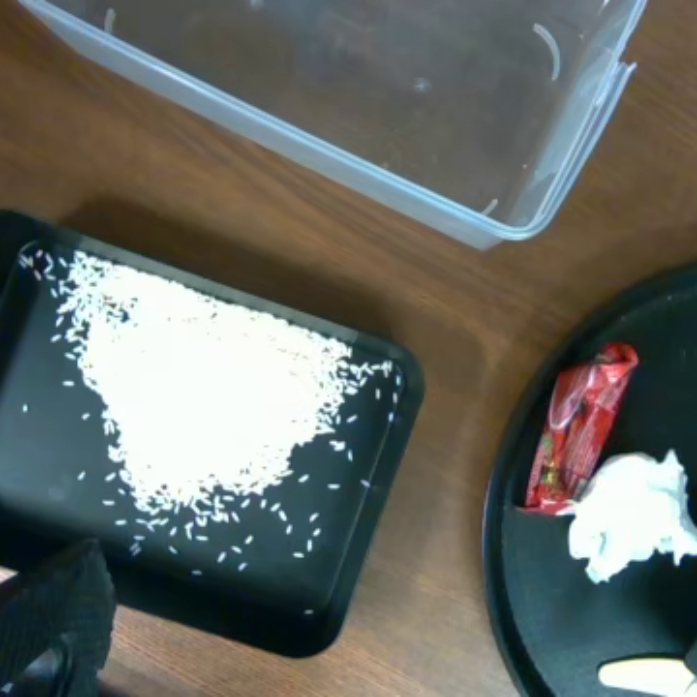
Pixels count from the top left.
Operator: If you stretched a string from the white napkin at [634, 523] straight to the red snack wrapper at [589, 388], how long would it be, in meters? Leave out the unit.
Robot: 0.084
